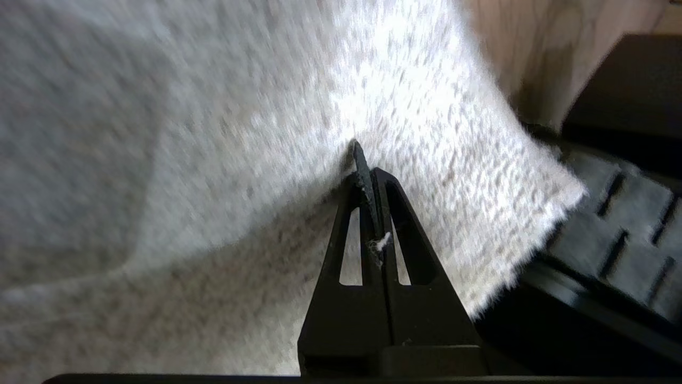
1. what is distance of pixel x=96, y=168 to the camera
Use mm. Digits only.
72
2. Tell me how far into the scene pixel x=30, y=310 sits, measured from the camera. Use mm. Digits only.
70
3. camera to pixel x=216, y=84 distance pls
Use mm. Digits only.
81
